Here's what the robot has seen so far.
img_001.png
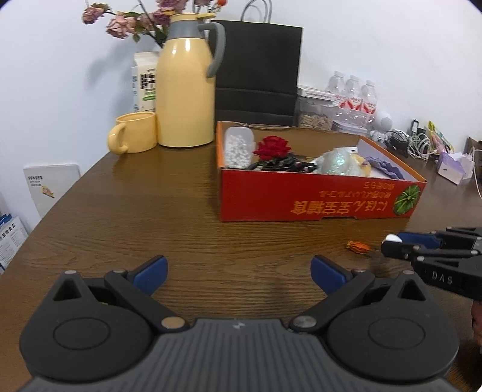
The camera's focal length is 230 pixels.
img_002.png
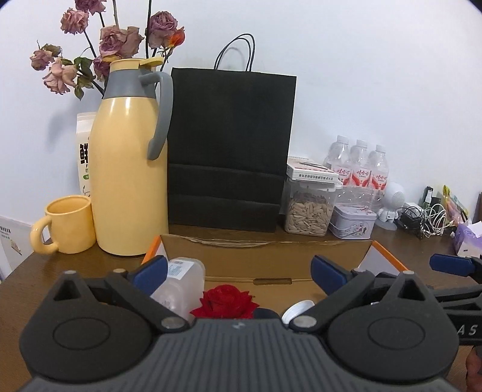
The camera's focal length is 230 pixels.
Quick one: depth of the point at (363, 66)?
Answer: 46.8 centimetres
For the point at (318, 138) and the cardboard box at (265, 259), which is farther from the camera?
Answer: the point at (318, 138)
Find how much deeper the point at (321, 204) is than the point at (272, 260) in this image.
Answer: 15.0 centimetres
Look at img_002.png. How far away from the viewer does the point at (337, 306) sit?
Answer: 6.7 centimetres
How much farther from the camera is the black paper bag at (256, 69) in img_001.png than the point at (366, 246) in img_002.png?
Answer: 21.3 centimetres
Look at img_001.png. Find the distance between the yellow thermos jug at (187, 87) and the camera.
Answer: 42.0 centimetres
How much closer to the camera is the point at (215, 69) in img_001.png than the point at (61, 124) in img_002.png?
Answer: 8.1 centimetres
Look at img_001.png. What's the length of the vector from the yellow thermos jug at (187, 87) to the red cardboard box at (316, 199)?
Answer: 34.7 centimetres
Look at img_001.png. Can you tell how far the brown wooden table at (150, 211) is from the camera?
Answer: 28.6 centimetres
